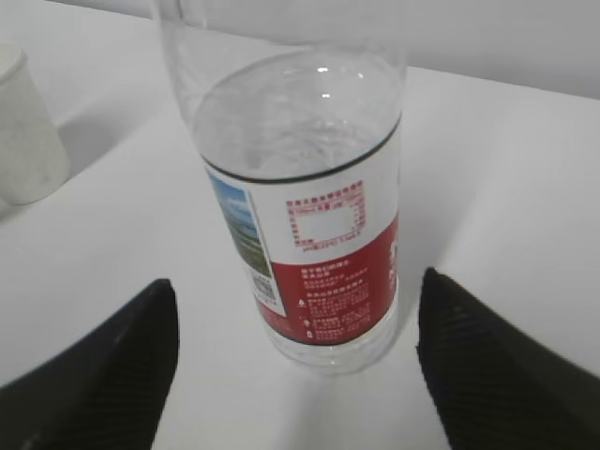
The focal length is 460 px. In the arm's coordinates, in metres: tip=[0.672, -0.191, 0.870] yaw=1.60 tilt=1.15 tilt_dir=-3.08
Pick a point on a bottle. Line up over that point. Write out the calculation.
Bottle: at (300, 207)
Spot straight below the gripper: (313, 424)
Gap right in the image: about 0.002 m
Gap up in the image: about 0.025 m
Image right, in the arm's axes = (cos(yaw), sin(yaw)) = (cos(1.60), sin(1.60)) = (-0.029, 1.000)
Image up, in the arm's axes = (-sin(yaw), cos(yaw)) = (-1.000, -0.029)
Move = gap right * image right + gap up * image up = 0.002 * (-0.029, 1.000) + 0.025 * (-1.000, -0.029) = (-0.025, 0.001) m
New position = tip + move = (0.672, -0.191) + (-0.025, 0.001) = (0.647, -0.190) m
Length of the move = sqrt((-0.025)^2 + 0.001^2) = 0.025 m
Lined up before moving (within 0.02 m)? 0.025 >= 0.02, so no
